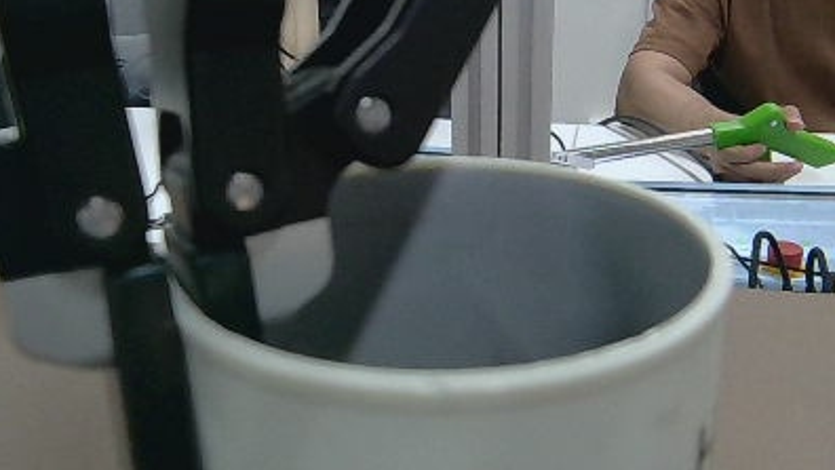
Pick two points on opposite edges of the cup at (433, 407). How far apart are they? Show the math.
True size ≈ 7.1 cm
Edges: (195, 407), (711, 407)
Size in pixels = 711 - 195 = 516 px
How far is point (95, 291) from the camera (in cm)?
13.1
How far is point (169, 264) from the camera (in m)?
0.14
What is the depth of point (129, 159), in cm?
12.5
